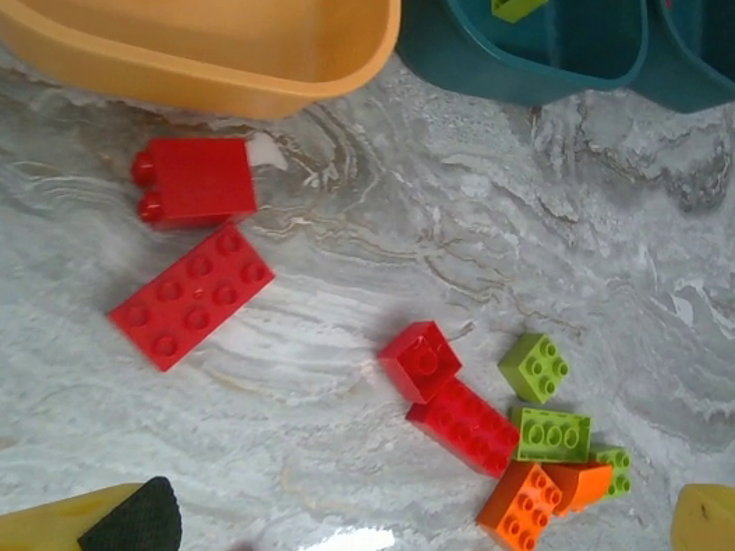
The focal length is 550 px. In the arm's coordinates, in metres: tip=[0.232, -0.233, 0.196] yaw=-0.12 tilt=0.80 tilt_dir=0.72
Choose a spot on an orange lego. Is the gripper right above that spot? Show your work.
Orange lego: at (515, 514)
Where the gripper would land: (190, 427)
Error right in the picture ≈ 0.177 m
Error up in the picture ≈ -0.058 m
Picture right, in the arm's axes = (cos(yaw), sin(yaw)) = (cos(-0.12), sin(-0.12)) = (0.993, -0.120)
Picture up, in the arm's axes = (-sin(yaw), cos(yaw)) = (0.120, 0.993)
Move = error right × picture right + error up × picture up = 0.177 × (0.993, -0.120) + (-0.058) × (0.120, 0.993) = (0.169, -0.079) m
Target = tip + move = (0.232, -0.233) + (0.169, -0.079) = (0.401, -0.312) m
Length of the move = √(0.169² + (-0.079)²) = 0.187 m
Lined up (within 0.02 m)? 0.187 ≥ 0.02, so no
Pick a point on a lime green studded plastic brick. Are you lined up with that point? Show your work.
Lime green studded plastic brick: at (534, 370)
Where the gripper would land: (190, 427)
Error right in the picture ≈ 0.192 m
Error up in the picture ≈ 0.025 m
Picture right, in the arm's axes = (cos(yaw), sin(yaw)) = (cos(-0.12), sin(-0.12)) = (0.993, -0.120)
Picture up, in the arm's axes = (-sin(yaw), cos(yaw)) = (0.120, 0.993)
Move = error right × picture right + error up × picture up = 0.192 × (0.993, -0.120) + 0.025 × (0.120, 0.993) = (0.194, 0.002) m
Target = tip + move = (0.232, -0.233) + (0.194, 0.002) = (0.426, -0.231) m
Length of the move = √(0.194² + 0.002²) = 0.194 m
Lined up (within 0.02 m)? 0.194 ≥ 0.02, so no
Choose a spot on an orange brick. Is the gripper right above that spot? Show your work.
Orange brick: at (583, 483)
Where the gripper would land: (190, 427)
Error right in the picture ≈ 0.224 m
Error up in the picture ≈ -0.044 m
Picture right, in the arm's axes = (cos(yaw), sin(yaw)) = (cos(-0.12), sin(-0.12)) = (0.993, -0.120)
Picture up, in the arm's axes = (-sin(yaw), cos(yaw)) = (0.120, 0.993)
Move = error right × picture right + error up × picture up = 0.224 × (0.993, -0.120) + (-0.044) × (0.120, 0.993) = (0.217, -0.071) m
Target = tip + move = (0.232, -0.233) + (0.217, -0.071) = (0.449, -0.304) m
Length of the move = √(0.217² + (-0.071)²) = 0.228 m
Lined up (within 0.02 m)? 0.228 ≥ 0.02, so no
